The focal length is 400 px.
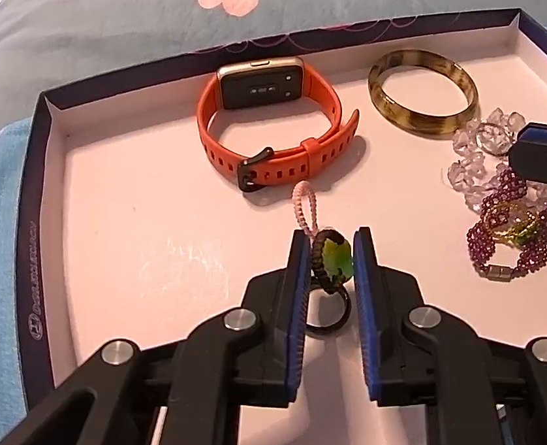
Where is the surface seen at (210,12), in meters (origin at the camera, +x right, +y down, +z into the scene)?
(-0.067, -0.199, 0.349)

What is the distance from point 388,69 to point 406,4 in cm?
23.2

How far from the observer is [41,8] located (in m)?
0.34

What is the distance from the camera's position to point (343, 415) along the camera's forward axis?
12.5cm

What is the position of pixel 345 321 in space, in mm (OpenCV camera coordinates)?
(24, 36, 139)

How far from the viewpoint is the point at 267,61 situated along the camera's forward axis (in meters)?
0.18

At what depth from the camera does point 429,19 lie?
198mm

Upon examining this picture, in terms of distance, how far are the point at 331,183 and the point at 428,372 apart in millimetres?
111

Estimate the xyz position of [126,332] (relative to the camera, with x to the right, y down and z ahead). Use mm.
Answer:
(-56, 43, 142)

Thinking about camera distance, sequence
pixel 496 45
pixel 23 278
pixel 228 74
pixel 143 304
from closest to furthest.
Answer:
pixel 23 278, pixel 143 304, pixel 228 74, pixel 496 45

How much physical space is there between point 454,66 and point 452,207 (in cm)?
9.5

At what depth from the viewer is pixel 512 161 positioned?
14.5 centimetres

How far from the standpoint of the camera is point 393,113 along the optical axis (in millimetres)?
188

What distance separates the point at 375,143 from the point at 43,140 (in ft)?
0.52

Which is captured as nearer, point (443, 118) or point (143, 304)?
point (143, 304)

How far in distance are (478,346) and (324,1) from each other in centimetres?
39.6

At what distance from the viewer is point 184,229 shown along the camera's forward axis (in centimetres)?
16.3

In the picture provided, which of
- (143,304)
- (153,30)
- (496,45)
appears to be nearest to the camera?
(143,304)

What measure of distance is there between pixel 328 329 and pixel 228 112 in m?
0.12

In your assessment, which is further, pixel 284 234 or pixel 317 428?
pixel 284 234

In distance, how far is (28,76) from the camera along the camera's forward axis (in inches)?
12.20

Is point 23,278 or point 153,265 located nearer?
point 23,278

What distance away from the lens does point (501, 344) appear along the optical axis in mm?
76
